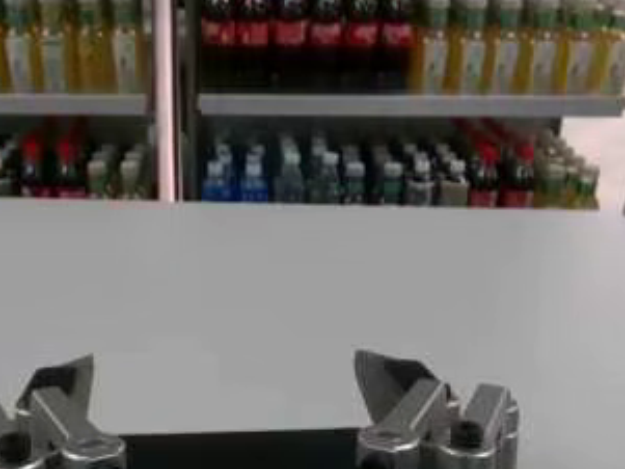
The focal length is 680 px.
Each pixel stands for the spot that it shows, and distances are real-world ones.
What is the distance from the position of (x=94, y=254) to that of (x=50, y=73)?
978mm

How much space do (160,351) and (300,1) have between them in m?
1.11

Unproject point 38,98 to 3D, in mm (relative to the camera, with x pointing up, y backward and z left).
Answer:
(275, -1333, 555)

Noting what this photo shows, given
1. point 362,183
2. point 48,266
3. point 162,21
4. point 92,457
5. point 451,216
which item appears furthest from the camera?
point 362,183

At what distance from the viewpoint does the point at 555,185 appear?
4.872 feet

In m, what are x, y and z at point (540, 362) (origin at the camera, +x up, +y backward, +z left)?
(-0.076, -0.414, -0.133)

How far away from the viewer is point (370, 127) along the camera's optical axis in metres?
1.68

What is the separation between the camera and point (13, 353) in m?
0.38

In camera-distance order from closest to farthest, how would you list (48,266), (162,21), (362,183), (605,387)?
(605,387) < (48,266) < (162,21) < (362,183)

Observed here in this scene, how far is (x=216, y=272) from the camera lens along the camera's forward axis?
491mm

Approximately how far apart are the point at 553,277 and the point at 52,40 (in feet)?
3.75

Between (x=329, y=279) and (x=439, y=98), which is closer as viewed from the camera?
(x=329, y=279)

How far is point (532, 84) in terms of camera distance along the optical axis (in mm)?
1431

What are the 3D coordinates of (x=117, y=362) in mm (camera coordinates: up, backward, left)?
(-74, -383, 114)

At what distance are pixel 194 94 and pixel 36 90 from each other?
334 millimetres

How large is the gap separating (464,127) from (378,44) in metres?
0.35

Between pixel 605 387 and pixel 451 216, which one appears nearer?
pixel 605 387

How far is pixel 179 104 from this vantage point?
1335mm

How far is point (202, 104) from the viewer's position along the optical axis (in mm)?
1361

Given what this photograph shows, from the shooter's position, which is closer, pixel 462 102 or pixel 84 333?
pixel 84 333

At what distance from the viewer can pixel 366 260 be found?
527 millimetres

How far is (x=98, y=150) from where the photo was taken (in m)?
1.58

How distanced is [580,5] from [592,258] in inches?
39.52
